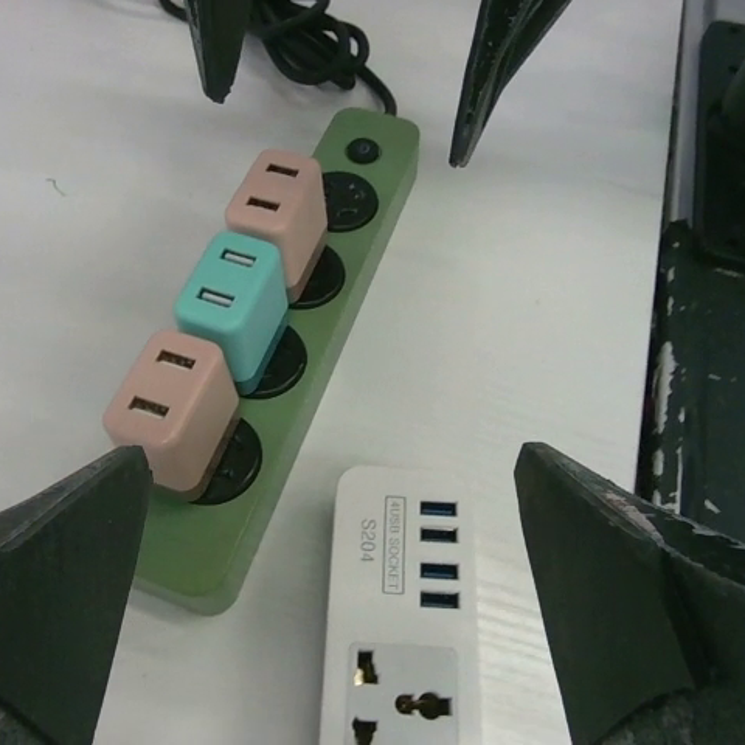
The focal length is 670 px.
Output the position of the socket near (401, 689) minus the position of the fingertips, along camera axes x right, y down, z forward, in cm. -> (2.0, 7.7, 5.4)
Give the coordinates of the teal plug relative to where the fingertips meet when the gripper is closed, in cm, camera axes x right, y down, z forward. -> (-3.4, -4.2, 7.1)
